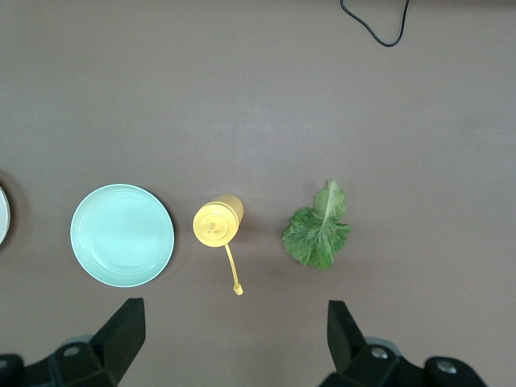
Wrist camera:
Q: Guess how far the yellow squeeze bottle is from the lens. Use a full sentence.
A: From where the picture was taken, the yellow squeeze bottle is about 42.9 cm away.
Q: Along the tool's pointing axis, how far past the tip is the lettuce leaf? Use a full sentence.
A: The fingertips would draw level with the lettuce leaf after a forward move of 41.2 cm.
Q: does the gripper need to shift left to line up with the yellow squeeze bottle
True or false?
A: true
